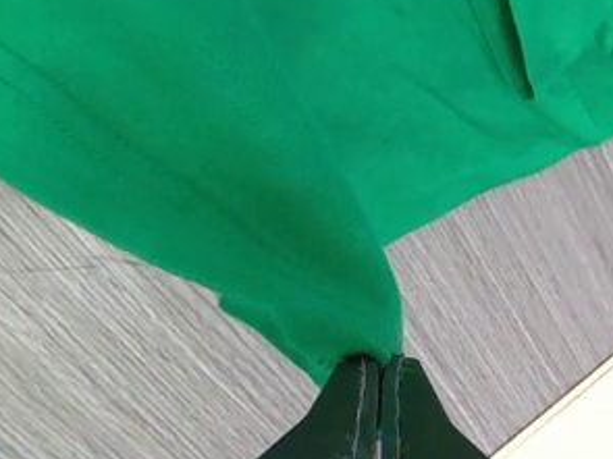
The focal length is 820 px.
Work out how far the spot at (242, 385) is from the camera's viewpoint.
[A] 0.560 m
[B] 0.078 m
[C] 0.150 m
[D] 0.290 m
D
Range to the spot at (86, 389)?
[A] 0.081 m
[B] 0.181 m
[C] 0.121 m
[D] 0.272 m
D
I'd like the distance from the camera to the spot at (387, 424).
[A] 0.148 m
[B] 0.102 m
B
Report the depth value at the spot at (368, 401).
[A] 0.057 m
[B] 0.111 m
B
camera to the spot at (582, 277) distance pls
[A] 0.081 m
[B] 0.161 m
[C] 0.323 m
C
Camera-to-spot at (275, 46) range?
[A] 0.085 m
[B] 0.176 m
[C] 0.254 m
[D] 0.122 m
C
